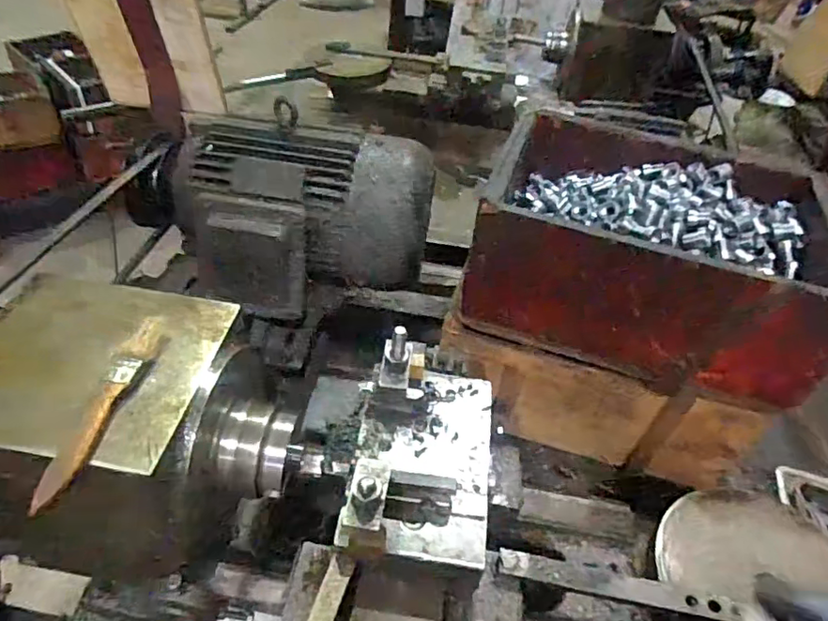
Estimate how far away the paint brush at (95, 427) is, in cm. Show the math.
Edge pixels: (160, 320), (28, 515)
Actual size across the line of sight ≈ 15.3 cm
Size in the image = √((160 - 28)² + (515 - 320)²) = 235 px
Focal length ≈ 570 px
Depth = focal length × actual size / size in the image = 570 × 15.3 / 235 = 37.1 cm
